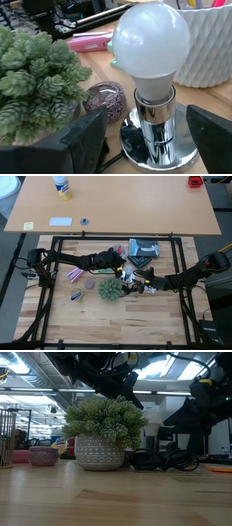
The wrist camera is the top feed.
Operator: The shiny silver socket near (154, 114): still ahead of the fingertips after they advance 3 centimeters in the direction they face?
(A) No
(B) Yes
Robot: A
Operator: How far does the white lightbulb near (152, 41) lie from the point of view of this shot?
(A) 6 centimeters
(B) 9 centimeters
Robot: B
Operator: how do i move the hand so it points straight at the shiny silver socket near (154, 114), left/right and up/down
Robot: Right 1 centimeter, down 1 centimeter
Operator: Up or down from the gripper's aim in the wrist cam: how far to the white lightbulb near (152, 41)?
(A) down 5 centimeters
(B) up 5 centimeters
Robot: B
